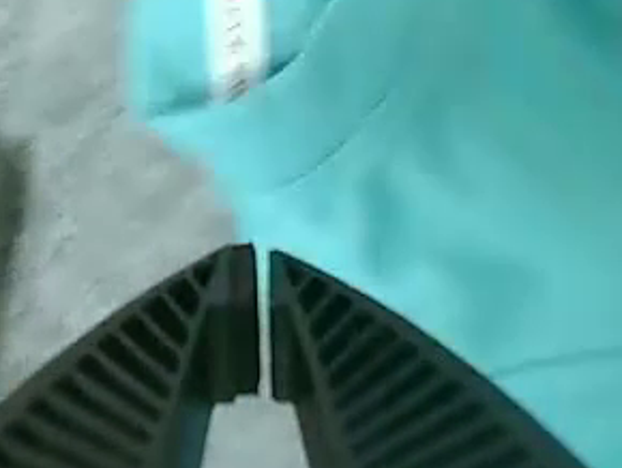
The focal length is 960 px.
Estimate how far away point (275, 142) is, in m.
0.200
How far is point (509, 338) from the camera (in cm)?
18.3
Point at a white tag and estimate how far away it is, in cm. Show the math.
Pixel: (241, 11)
Edges: (207, 5), (265, 1)
Span in the image = √((265 − 207)² + (5 − 1)²) = 58 px
Physical span ≈ 1.3 cm
Distance from the camera = focal length × physical span / span in the image = 960 × 1.3 / 58 = 21.5 cm
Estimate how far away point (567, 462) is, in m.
0.090
